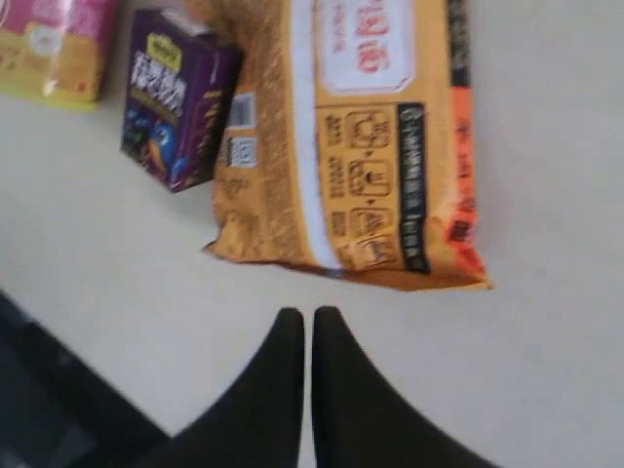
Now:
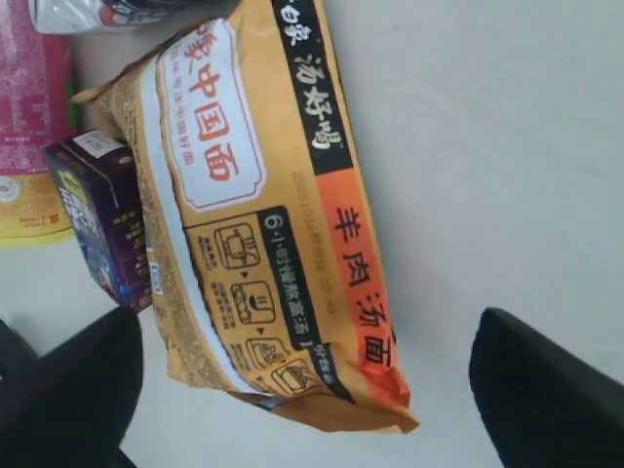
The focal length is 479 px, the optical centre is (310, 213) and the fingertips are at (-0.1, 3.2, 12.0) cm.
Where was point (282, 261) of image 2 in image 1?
[410, 147]
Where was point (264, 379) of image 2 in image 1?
[349, 248]
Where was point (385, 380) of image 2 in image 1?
[465, 255]
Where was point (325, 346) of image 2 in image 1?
[418, 224]
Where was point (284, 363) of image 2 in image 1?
[371, 236]
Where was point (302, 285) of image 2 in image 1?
[424, 168]
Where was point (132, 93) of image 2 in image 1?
out of view
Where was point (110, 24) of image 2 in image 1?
out of view
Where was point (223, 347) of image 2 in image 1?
[323, 214]
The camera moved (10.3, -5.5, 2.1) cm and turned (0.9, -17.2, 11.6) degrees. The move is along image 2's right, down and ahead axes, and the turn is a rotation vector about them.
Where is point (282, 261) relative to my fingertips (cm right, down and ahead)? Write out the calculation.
Match in image 1: (410, 147)
Lens distortion: small
With the camera's turn undone = (410, 147) rotated by (-0.9, 17.2, -11.6) degrees = (557, 111)
Parallax in x = 557 − 282 = 275 px
Pixels from centre = 557 − 310 = 247 px
Depth = (focal length × move right − pixels from centre × move ahead) / parallax = (479 × 10.3 − 247 × 2.1) / 275 = (4933.7 − 518.7) / 275 = 4415 / 275 = 16.1 cm
Right of the camera = (x − centre x) × depth / focal length = (282 − 310) × 16.1 / 479 = -0.9 cm
Down from the camera = (y − centre y) × depth / focal length = (261 − 213) × 16.1 / 479 = 1.6 cm
Offset = (right, down, depth) − fingertips = (-0.9, 1.6, 16.1) − (-0.1, 3.2, 12.0) = (-0.8, -1.6, 4.1) cm
Is that point where the fingertips would close? no
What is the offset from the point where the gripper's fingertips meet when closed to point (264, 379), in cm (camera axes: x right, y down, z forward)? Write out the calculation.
Match in image 1: (349, 248)
Lens distortion: small
With the camera's turn undone = (349, 248) rotated by (-0.9, 17.2, -11.6) degrees = (509, 234)
Parallax in x = 509 − 264 = 245 px
Pixels from centre = 509 − 310 = 199 px
Depth = (focal length × move right − pixels from centre × move ahead) / parallax = (479 × 10.3 − 199 × 2.1) / 245 = (4933.7 − 417.9) / 245 = 4515.8 / 245 = 18.4 cm
Right of the camera = (x − centre x) × depth / focal length = (264 − 310) × 18.4 / 479 = -1.8 cm
Down from the camera = (y − centre y) × depth / focal length = (379 − 213) × 18.4 / 479 = 6.4 cm
Offset = (right, down, depth) − fingertips = (-1.8, 6.4, 18.4) − (-0.1, 3.2, 12.0) = (-1.7, 3.2, 6.4) cm
Is that point where the fingertips would close? no
